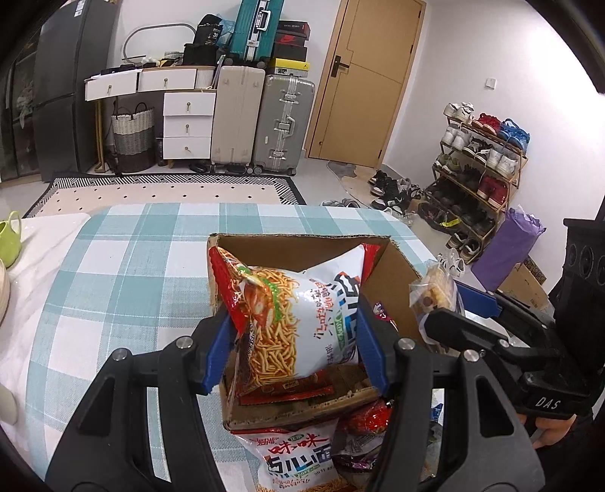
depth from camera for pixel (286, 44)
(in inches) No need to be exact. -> 66 in
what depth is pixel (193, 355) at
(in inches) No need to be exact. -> 3 in
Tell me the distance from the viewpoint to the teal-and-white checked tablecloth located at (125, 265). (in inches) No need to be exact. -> 13 in
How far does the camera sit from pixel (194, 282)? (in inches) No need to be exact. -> 14 in
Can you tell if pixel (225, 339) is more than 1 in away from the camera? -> Yes
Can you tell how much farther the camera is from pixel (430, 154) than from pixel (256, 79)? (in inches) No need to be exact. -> 37 in
